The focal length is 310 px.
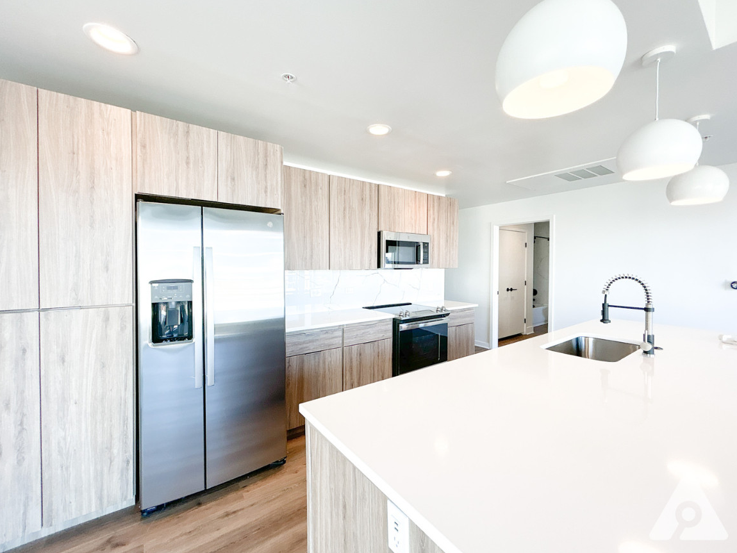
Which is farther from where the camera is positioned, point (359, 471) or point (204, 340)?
point (204, 340)

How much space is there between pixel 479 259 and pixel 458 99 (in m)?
3.76

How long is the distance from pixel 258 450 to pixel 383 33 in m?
2.43

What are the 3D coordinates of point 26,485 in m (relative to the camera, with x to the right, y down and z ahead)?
(-1.64, 1.00, 1.48)

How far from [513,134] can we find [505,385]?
75.3 inches

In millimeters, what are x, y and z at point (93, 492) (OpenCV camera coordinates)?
(-1445, 1137, 1627)

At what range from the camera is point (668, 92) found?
179cm

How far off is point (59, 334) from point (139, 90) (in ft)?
4.50

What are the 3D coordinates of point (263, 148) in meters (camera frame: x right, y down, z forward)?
(-0.71, -0.87, 2.10)

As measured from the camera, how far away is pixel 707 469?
76 cm

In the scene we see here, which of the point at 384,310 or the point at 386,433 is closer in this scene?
the point at 386,433

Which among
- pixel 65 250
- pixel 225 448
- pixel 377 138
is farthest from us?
pixel 377 138

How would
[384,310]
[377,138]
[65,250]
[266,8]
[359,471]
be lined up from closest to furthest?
1. [359,471]
2. [266,8]
3. [65,250]
4. [377,138]
5. [384,310]

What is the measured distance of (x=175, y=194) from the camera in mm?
1792

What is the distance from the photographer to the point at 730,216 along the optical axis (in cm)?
306

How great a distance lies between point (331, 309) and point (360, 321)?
0.57 metres

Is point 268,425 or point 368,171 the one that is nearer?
point 268,425

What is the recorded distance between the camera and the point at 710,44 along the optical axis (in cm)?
138

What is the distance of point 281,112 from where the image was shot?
2.00 meters

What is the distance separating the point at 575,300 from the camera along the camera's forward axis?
4096 mm

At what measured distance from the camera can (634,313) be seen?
3552 mm

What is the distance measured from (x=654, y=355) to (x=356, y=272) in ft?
8.29

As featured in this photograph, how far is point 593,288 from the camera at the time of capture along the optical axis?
155 inches
